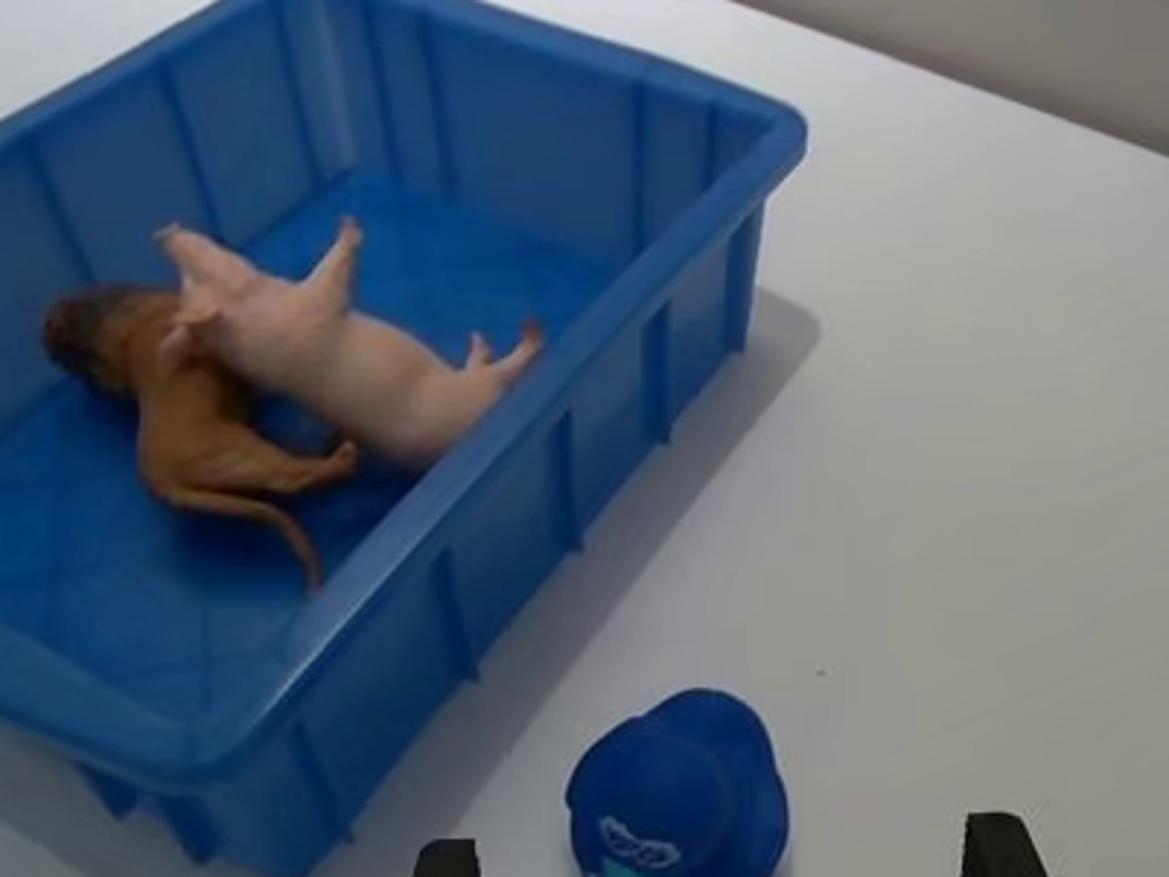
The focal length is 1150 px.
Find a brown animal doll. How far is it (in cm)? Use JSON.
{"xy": [188, 409], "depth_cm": 28.1}
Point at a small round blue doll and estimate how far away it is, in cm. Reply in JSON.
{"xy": [677, 808], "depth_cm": 22.1}
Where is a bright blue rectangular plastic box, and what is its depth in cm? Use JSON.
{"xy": [721, 147], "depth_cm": 32.4}
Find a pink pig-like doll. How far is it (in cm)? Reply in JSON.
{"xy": [342, 354], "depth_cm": 27.9}
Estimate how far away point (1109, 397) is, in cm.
35.6
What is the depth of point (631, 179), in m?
0.34
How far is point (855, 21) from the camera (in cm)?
48.2
